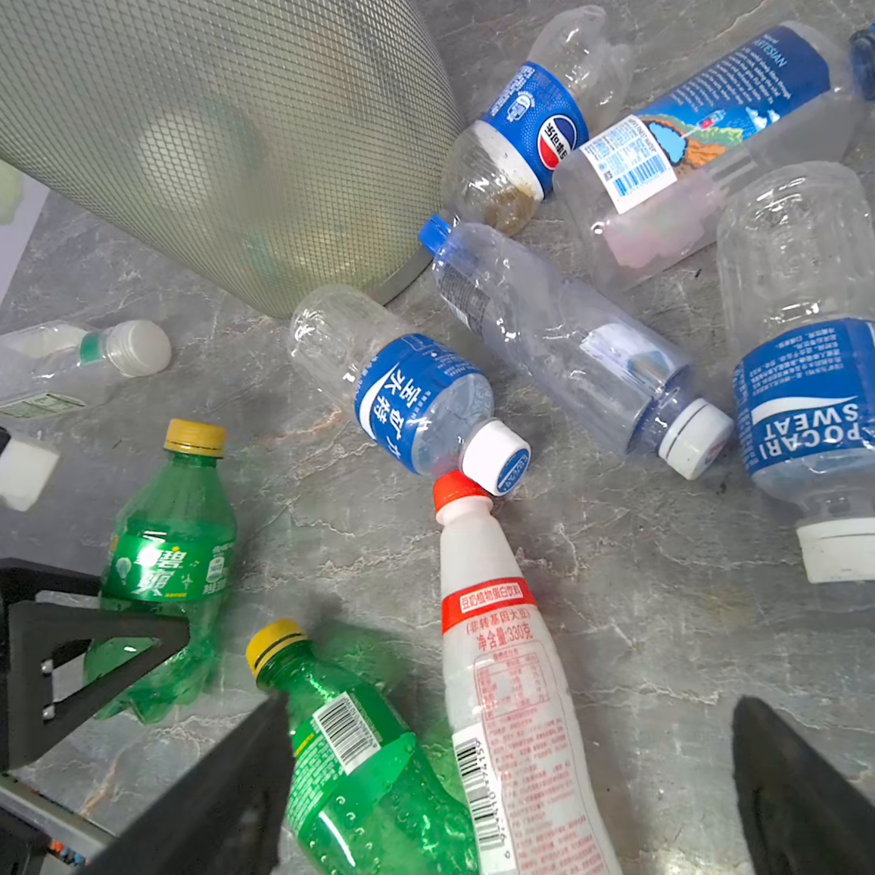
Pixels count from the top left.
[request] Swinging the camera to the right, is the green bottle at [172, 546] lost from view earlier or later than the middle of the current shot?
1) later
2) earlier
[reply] 2
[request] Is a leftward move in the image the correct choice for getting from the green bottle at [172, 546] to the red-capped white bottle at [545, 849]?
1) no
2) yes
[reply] 1
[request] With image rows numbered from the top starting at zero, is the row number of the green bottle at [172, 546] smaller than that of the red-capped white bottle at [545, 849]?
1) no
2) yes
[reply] 2
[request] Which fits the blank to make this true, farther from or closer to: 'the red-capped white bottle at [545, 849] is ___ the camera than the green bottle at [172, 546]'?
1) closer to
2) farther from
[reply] 1
